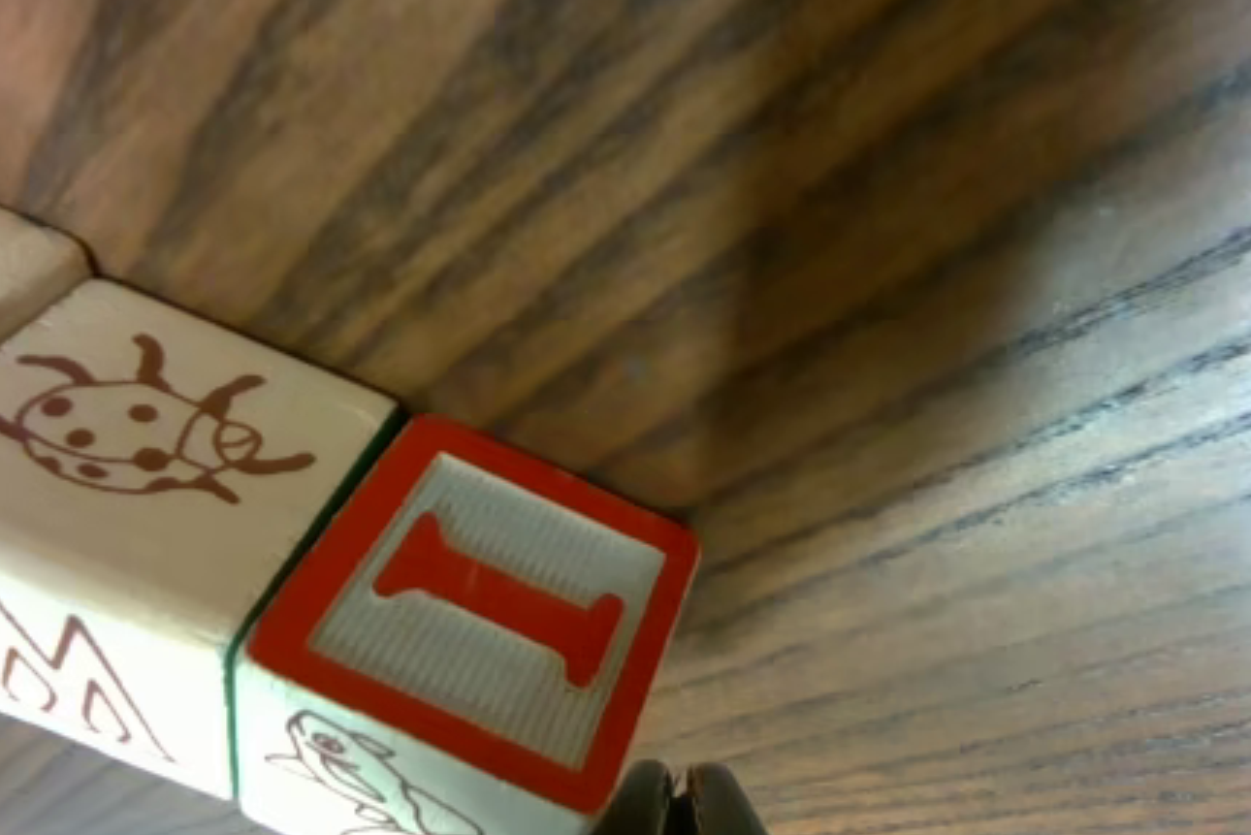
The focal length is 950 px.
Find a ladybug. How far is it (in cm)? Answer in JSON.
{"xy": [120, 437], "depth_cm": 7.6}
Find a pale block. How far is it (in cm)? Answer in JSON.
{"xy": [71, 519], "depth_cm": 7.1}
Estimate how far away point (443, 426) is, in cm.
8.8
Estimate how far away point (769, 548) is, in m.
0.091
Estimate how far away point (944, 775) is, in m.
0.110
